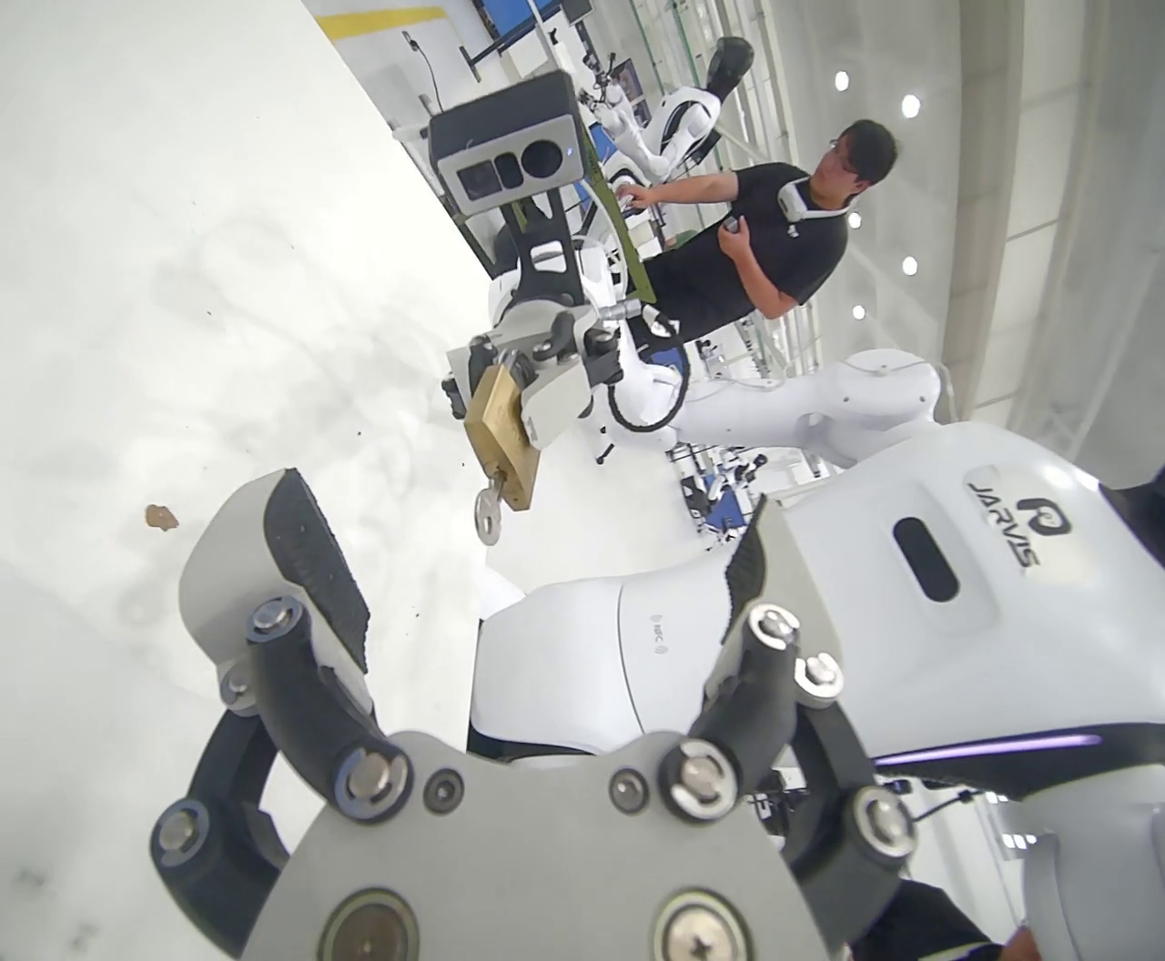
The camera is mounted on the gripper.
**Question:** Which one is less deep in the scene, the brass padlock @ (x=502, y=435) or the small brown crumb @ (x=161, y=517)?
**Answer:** brass padlock

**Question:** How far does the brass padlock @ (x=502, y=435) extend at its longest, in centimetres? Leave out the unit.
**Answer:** 5

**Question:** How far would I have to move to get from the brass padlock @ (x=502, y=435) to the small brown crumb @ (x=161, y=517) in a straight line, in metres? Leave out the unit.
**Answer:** 0.17

